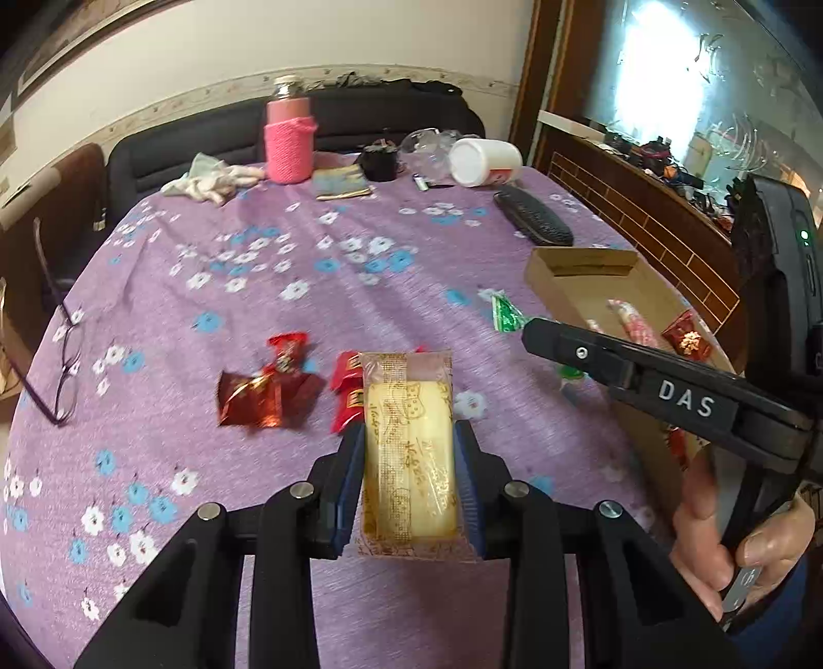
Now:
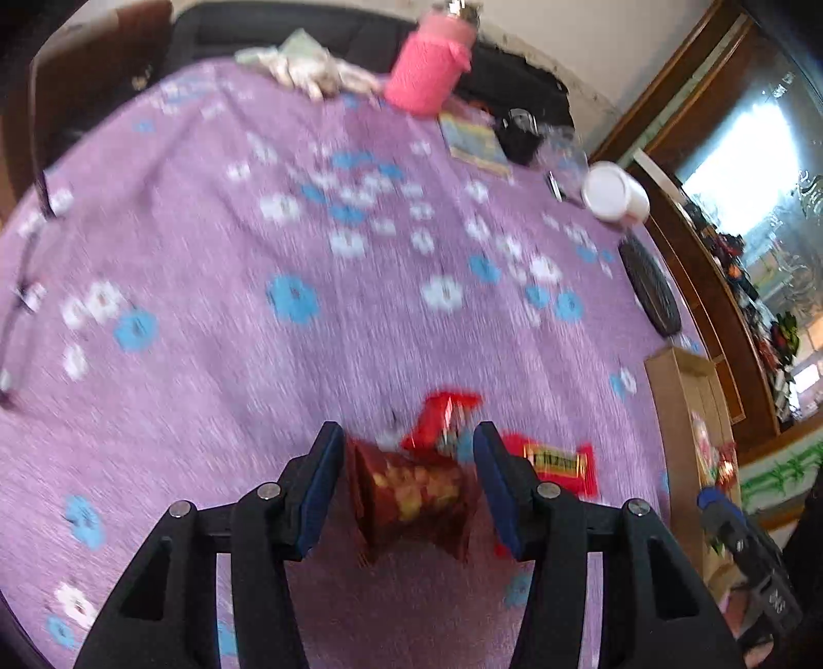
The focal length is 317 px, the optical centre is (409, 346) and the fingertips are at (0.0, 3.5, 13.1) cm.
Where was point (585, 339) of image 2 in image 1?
[418, 278]
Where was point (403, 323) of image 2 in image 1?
[269, 314]
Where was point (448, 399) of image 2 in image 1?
[282, 339]
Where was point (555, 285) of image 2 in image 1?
[387, 253]
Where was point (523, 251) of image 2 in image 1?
[363, 242]
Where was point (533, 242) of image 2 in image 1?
[374, 232]
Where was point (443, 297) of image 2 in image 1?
[294, 292]
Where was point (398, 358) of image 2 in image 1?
[265, 332]
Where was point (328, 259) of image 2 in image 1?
[226, 297]
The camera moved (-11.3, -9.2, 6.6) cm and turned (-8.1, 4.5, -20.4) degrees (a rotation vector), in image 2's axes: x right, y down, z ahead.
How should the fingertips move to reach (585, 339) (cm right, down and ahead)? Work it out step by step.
Match in image 1: (418, 278)
Lens distortion: too large to triangulate
Depth by eye ≈ 20.4 cm
Right of the camera ≈ 12.8 cm
Down from the camera ≈ -0.5 cm
Offset = (right, down, depth) - fingertips = (12.8, -0.5, 20.4) - (0.0, 3.5, 13.1) = (12.8, -4.0, 7.3) cm
Between the fingers? no
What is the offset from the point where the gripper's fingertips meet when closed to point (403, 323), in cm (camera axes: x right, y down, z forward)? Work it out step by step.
Match in image 1: (269, 314)
Lens distortion: too large to triangulate
Depth by eye ≈ 16.5 cm
Right of the camera = (x - centre x) × depth / focal length = (403 - 409) × 16.5 / 317 = -0.3 cm
Down from the camera = (y - centre y) × depth / focal length = (323 - 346) × 16.5 / 317 = -1.2 cm
Offset = (right, down, depth) - fingertips = (-0.3, -1.2, 16.5) - (0.0, 3.5, 13.1) = (-0.3, -4.7, 3.4) cm
Between the fingers? no
